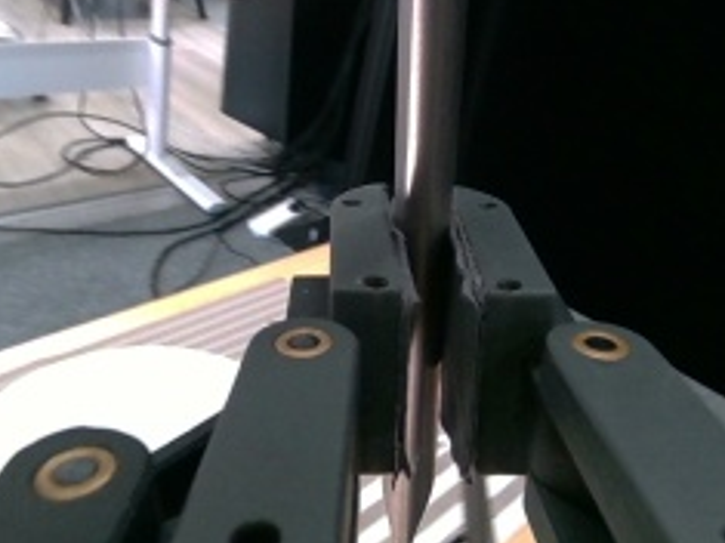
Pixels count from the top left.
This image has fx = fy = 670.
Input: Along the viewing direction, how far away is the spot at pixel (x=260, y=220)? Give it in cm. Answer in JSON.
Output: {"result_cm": 201.4}
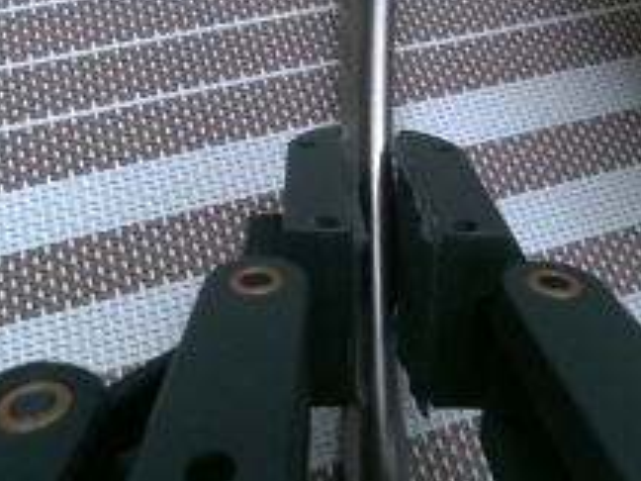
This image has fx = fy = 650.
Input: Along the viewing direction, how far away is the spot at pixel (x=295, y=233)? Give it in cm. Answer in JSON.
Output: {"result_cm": 7.9}
